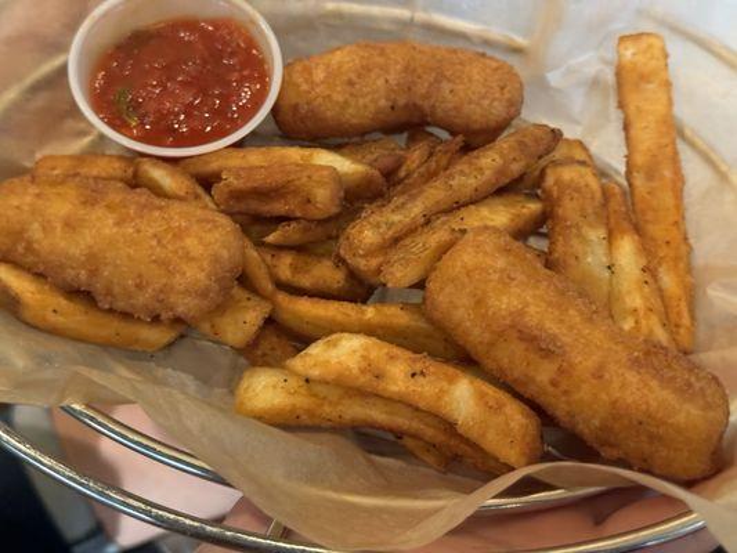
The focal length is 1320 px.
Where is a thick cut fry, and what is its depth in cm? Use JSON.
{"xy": [656, 174], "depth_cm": 37.1}
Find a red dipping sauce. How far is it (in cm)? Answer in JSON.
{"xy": [181, 82], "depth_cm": 38.4}
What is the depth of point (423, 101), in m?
0.380
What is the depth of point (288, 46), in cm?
41.9
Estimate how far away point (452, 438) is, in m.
0.336
